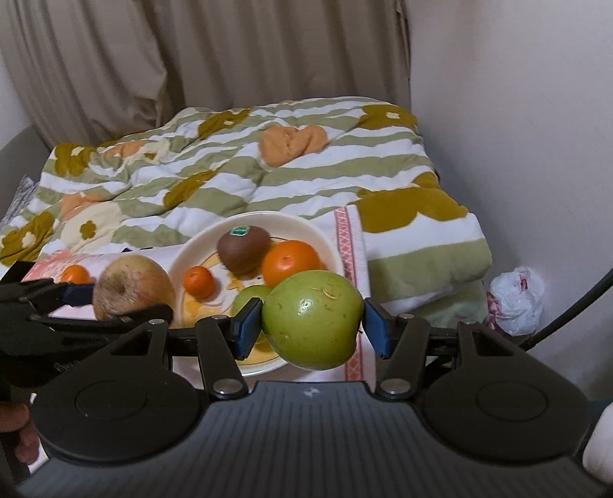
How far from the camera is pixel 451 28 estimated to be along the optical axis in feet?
2.00

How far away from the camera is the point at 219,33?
1.01m

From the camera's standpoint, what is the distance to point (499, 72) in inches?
19.27

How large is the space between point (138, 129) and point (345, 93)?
3.540 ft

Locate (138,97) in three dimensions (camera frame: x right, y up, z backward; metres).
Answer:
(-0.833, 0.678, -1.078)

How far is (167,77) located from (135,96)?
7.37 inches

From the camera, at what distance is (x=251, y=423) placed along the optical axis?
4.6 cm

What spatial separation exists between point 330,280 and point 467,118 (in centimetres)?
82.8

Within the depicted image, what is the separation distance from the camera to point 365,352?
0.23 meters

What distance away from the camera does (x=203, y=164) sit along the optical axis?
0.86 m

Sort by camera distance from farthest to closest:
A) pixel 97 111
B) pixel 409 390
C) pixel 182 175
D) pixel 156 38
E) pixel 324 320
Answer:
pixel 97 111
pixel 156 38
pixel 182 175
pixel 324 320
pixel 409 390

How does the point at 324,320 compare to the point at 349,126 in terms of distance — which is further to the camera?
the point at 349,126

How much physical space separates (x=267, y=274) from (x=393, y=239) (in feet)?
0.86

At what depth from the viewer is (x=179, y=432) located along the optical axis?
0.131 feet

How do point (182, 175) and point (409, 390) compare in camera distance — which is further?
point (182, 175)

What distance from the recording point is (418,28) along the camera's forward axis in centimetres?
81.5

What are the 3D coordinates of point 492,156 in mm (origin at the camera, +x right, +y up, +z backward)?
(482, 217, -628)

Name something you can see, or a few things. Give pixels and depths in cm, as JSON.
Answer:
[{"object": "orange", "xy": [291, 262], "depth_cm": 26.2}, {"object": "red apple", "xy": [132, 289], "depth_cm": 17.7}, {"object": "white plastic bag", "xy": [515, 301], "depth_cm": 50.1}, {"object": "small mandarin", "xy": [198, 282], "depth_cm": 28.6}, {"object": "green apple", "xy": [312, 319], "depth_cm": 11.4}, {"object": "kiwi", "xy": [243, 248], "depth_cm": 29.8}]
